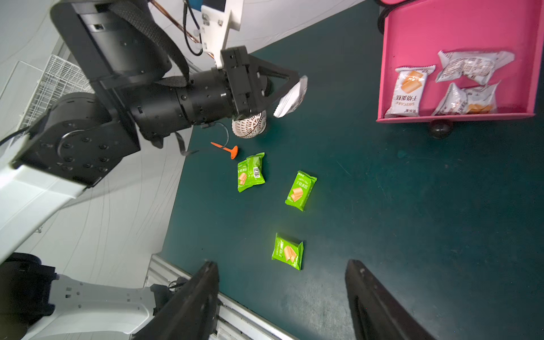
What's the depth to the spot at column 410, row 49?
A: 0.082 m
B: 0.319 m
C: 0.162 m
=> B
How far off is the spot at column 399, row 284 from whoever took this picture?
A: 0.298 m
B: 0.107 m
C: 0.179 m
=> A
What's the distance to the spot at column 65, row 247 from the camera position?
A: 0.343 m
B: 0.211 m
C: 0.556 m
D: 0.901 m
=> C
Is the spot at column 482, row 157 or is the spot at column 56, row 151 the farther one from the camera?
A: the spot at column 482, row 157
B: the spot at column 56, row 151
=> A
